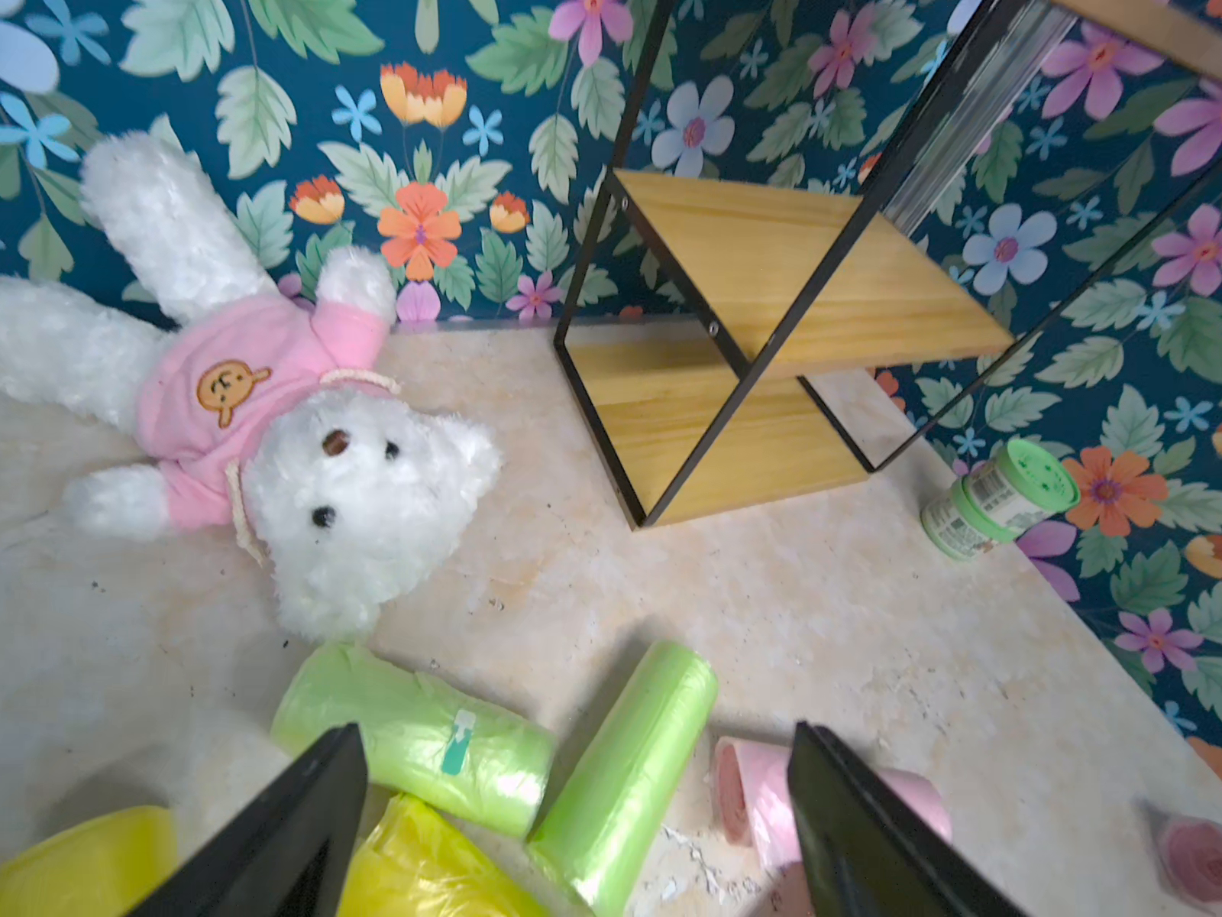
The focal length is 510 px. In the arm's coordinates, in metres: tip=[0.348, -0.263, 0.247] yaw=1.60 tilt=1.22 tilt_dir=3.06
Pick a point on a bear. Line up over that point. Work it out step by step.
Bear: at (353, 493)
Where the gripper would land: (468, 873)
Error right in the image ≈ -0.088 m
Error up in the image ≈ 0.142 m
Image right, in the arm's axes = (cos(yaw), sin(yaw)) = (cos(1.60), sin(1.60)) = (-0.029, 1.000)
Image up, in the arm's axes = (-sin(yaw), cos(yaw)) = (-1.000, -0.029)
Move = error right · image right + error up · image up = -0.088 · (-0.029, 1.000) + 0.142 · (-1.000, -0.029) = (-0.139, -0.092) m
New position = tip + move = (0.348, -0.263) + (-0.139, -0.092) = (0.209, -0.355) m
Distance to move = √((-0.139)² + (-0.092)²) = 0.167 m
Lined up before the move (within 0.02 m)? 0.167 ≥ 0.02, so no
